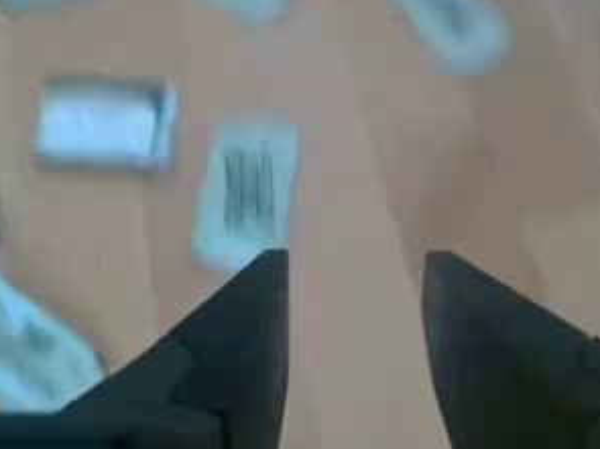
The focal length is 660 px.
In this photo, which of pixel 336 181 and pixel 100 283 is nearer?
pixel 100 283

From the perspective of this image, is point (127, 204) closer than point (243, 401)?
No

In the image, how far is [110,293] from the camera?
0.772ft

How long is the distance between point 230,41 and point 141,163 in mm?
69

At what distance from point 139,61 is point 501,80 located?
15.5 centimetres

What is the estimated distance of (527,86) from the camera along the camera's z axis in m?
0.28

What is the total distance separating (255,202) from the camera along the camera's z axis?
25.2cm

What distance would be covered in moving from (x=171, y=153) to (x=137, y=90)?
1.29 inches

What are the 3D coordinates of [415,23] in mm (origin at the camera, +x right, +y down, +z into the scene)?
(51, -90, 291)

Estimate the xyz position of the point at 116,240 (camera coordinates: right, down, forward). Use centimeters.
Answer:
(-6.7, 0.6, 24.3)

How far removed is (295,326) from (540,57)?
0.534 feet

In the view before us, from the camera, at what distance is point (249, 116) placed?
0.876 ft

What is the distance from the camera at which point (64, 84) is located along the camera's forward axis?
0.27 meters

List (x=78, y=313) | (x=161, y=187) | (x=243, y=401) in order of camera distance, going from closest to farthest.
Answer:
(x=243, y=401) → (x=78, y=313) → (x=161, y=187)

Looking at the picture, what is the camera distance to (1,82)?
26.4cm

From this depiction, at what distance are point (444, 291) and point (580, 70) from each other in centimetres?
23.7

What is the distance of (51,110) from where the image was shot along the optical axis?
0.848ft

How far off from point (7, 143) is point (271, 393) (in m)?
0.21

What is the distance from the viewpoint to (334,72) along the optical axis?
0.28 metres

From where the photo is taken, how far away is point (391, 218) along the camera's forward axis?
0.839ft

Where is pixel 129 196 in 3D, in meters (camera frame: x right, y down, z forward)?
(-0.065, -0.011, 0.250)

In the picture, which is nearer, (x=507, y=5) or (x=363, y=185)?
(x=363, y=185)

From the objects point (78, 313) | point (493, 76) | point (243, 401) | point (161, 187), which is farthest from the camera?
point (493, 76)
